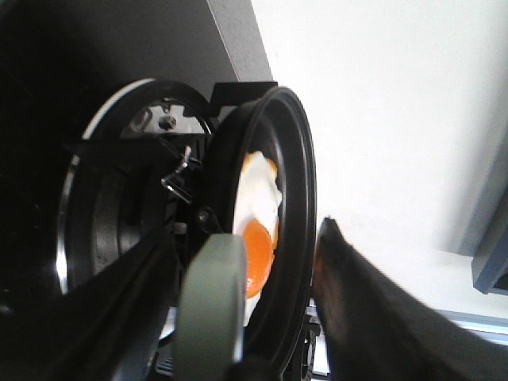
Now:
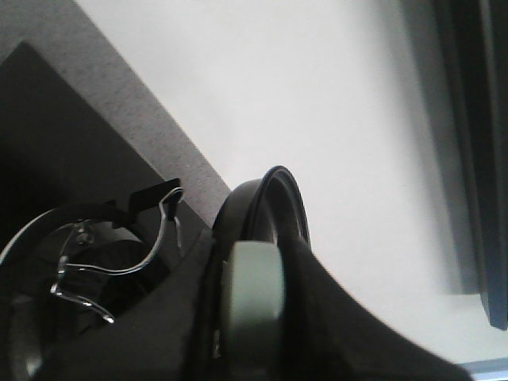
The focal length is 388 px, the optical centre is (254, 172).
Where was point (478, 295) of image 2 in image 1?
[471, 259]
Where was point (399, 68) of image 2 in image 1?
out of view
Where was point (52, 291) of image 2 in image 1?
[162, 182]
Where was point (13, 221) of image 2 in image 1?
[104, 83]
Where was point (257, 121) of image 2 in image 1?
[341, 34]
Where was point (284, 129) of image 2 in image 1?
[366, 51]
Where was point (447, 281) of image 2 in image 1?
[449, 240]
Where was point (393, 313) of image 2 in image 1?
[383, 253]
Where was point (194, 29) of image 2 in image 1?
out of view
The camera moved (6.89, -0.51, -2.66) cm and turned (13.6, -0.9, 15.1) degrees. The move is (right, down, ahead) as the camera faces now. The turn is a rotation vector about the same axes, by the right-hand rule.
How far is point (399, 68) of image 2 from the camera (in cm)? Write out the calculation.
Same point in image 1: out of view, so can't triangulate
Depth by eye: about 41.8 cm
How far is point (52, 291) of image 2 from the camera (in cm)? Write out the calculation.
Same point in image 1: (162, 182)
Lens distortion: small
Without the rotation = (162, 182) rotated by (-13.6, 0.9, -15.1) degrees = (183, 299)
Parallax in x = 183 - 52 = 131 px
Pixels from centre = 183 - 254 = -71 px
Depth = (focal length * move right - pixels from centre * move ahead) / parallax = (388 * 6.89 - (-71) * (-2.66)) / 131 = (2673.32 - 188.86) / 131 = 2484.46 / 131 = 19.0 cm
